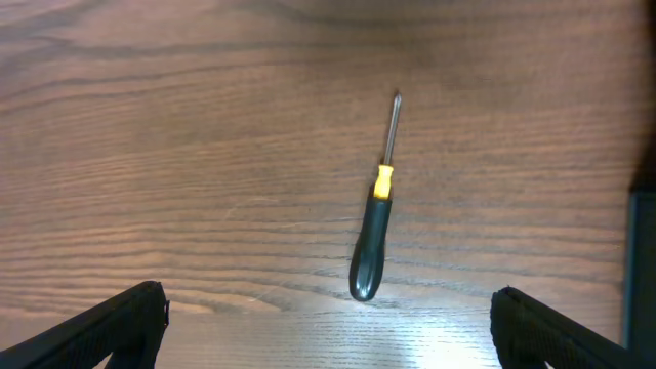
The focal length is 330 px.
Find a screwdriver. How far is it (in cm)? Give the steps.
Position in the image: (365, 276)
Endpoints: (361, 301), (395, 94)
Apparent size = √((395 - 361)² + (301 - 94)²) = 210 px
Actual size ≈ 15.3 cm
Distance = focal length · actual size / apparent size = 330 · 15.3 / 210 = 24.0 cm
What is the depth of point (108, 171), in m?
0.298
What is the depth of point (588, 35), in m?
0.218
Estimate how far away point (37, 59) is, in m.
0.305
